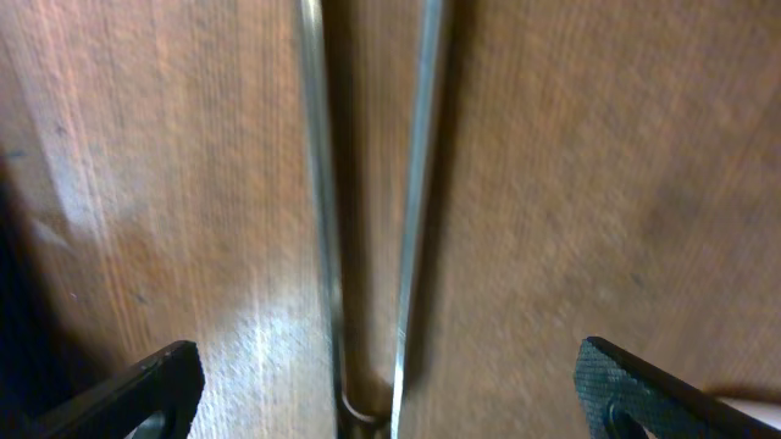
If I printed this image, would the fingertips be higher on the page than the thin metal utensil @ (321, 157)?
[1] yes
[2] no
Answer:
2
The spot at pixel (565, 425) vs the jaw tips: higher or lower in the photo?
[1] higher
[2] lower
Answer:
2
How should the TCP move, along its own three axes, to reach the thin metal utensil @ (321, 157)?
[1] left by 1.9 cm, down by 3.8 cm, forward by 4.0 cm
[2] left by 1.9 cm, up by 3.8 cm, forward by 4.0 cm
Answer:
2
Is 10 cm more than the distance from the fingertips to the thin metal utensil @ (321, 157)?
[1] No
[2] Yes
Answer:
2
